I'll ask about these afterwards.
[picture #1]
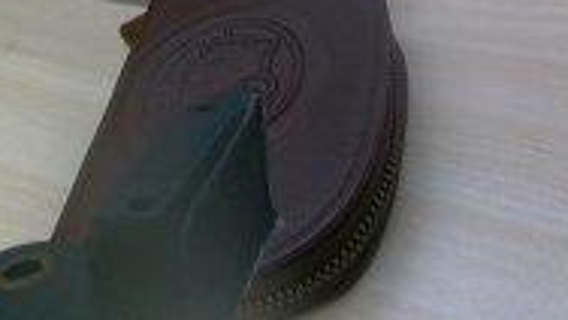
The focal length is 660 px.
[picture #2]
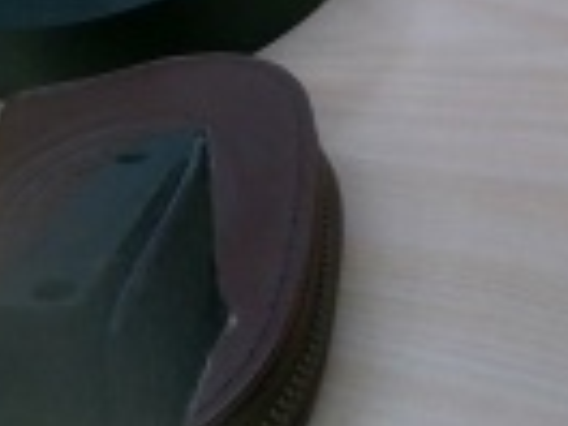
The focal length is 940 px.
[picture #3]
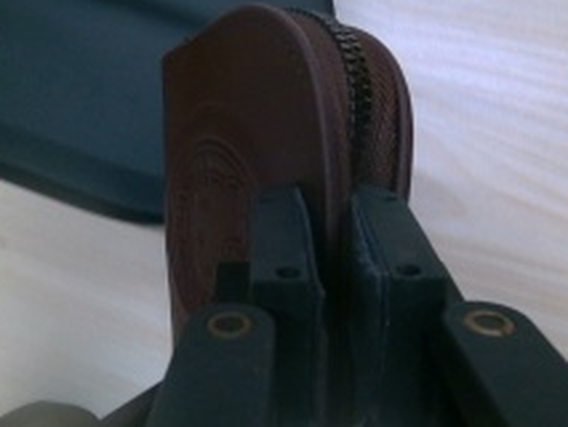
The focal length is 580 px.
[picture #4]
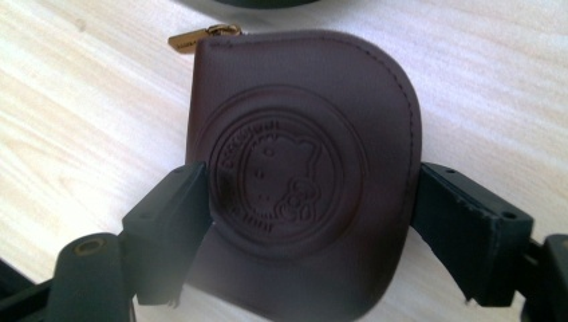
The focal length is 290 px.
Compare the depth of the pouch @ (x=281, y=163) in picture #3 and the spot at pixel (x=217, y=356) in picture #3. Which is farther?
The pouch @ (x=281, y=163) in picture #3.
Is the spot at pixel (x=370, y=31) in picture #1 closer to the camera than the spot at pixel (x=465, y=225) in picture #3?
Yes.
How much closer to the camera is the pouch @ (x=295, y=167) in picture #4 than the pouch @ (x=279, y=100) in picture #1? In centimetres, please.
7.3 centimeters.
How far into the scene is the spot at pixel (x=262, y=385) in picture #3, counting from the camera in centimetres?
About 6.1 centimeters.
